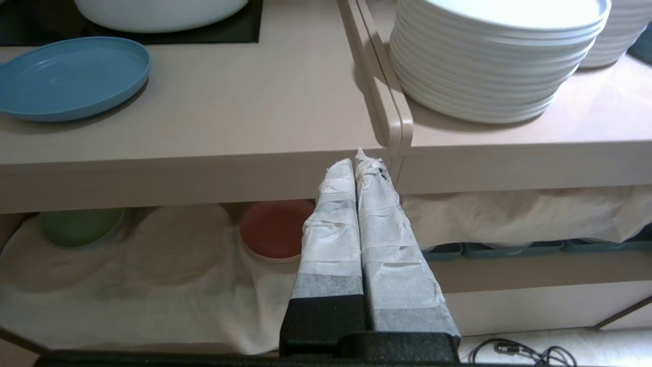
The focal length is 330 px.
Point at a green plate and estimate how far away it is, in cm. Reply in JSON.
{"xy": [82, 227], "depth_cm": 77.5}
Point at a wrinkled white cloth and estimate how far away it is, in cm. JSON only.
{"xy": [127, 306], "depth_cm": 69.9}
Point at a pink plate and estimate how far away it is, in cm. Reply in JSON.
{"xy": [275, 229], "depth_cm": 77.7}
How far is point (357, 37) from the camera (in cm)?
51.5
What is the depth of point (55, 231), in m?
0.762
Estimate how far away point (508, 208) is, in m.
0.670
